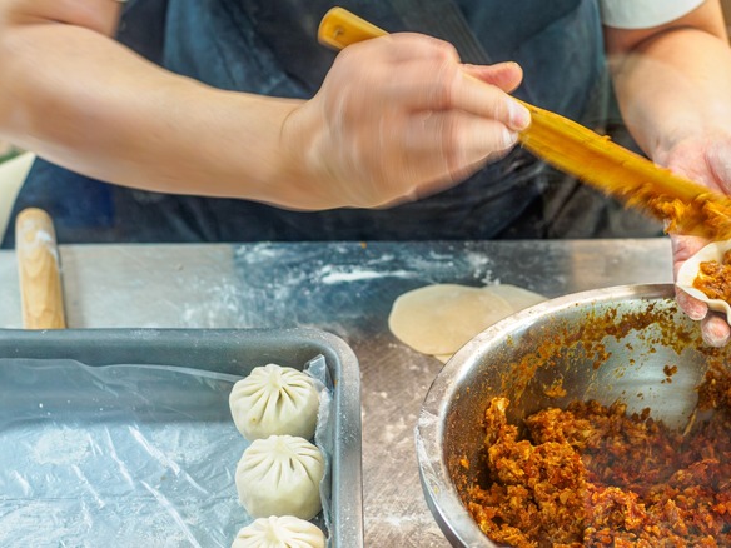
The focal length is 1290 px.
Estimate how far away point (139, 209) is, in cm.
111.6
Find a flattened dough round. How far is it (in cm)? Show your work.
Location: (444, 317)
Opposite edges: (389, 325), (510, 305)
Size in pixels = √((510 − 389)² + (325 − 305)²) = 123 px
Physical size ≈ 9.3 cm
Distance = focal length × physical size / size in pixels = 1290 × 9.3 / 123 = 97.5 cm
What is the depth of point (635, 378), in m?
0.85
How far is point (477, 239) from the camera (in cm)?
111.0
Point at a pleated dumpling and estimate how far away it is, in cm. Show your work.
Location: (274, 403)
Opposite edges: (229, 403), (317, 403)
Size in pixels = 317 − 229 = 88 px
Physical size ≈ 5.5 cm
Distance = focal length × physical size / size in pixels = 1290 × 5.5 / 88 = 80.6 cm
